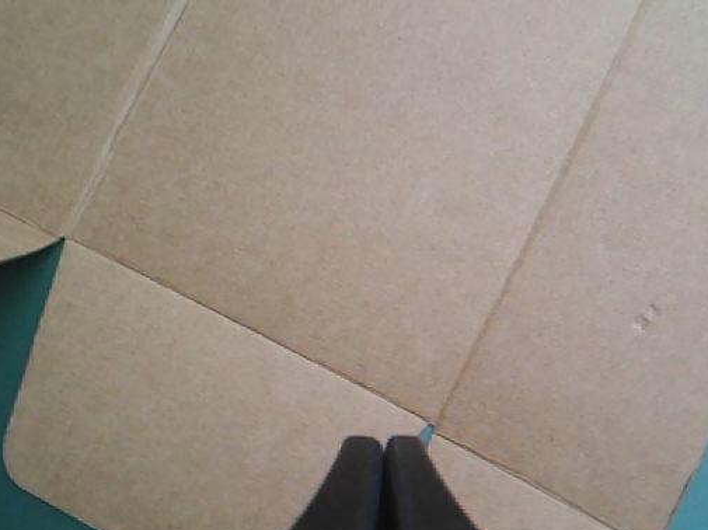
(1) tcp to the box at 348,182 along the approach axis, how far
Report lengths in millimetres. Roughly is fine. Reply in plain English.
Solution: The box at 348,182 is 140 mm ahead.
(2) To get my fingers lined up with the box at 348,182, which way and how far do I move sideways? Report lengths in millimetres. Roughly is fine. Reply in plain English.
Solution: 11 mm left to line up with the box at 348,182.
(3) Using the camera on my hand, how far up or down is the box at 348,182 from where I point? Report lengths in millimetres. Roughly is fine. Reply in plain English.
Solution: Jog 27 mm up.
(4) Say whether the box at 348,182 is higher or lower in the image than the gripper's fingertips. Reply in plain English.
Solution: The box at 348,182 is higher in the image.
